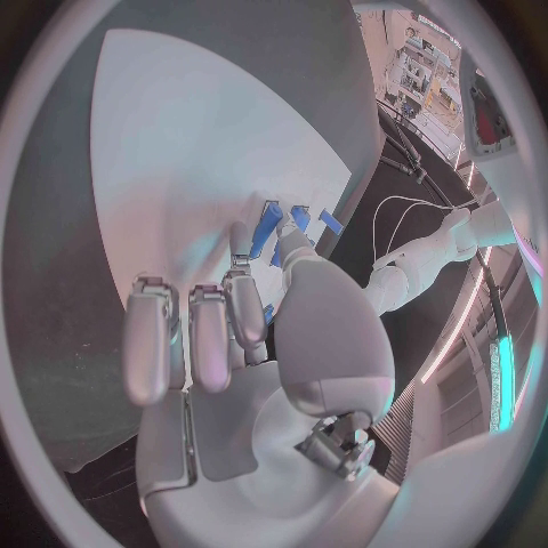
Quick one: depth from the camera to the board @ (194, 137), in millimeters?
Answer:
Looks like 65mm.
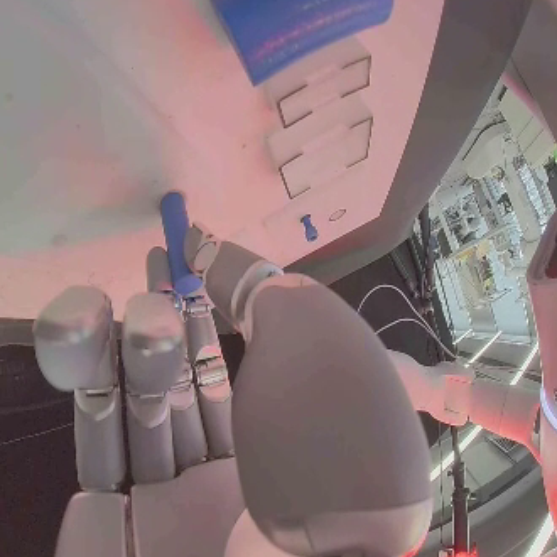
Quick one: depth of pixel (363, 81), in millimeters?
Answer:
Looks like 114mm.
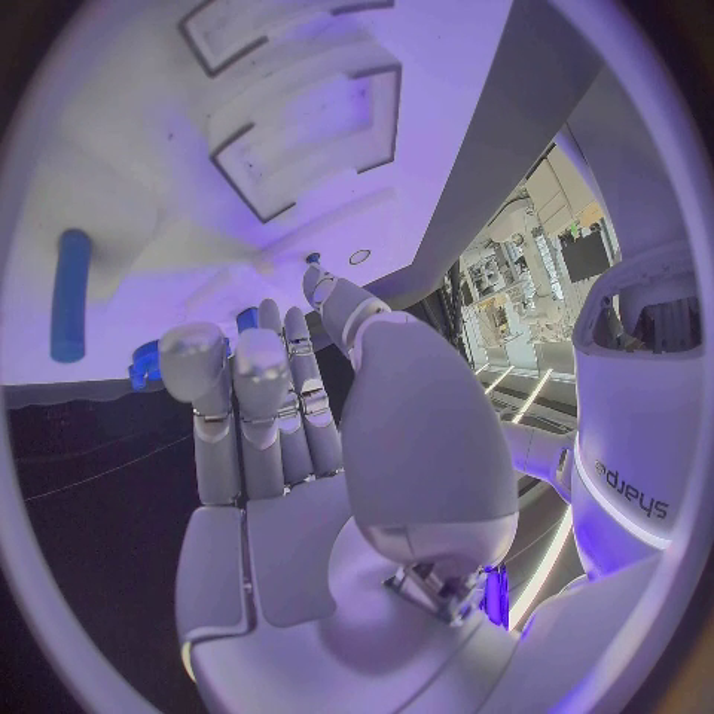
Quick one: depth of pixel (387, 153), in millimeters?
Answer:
Looks like 71mm.
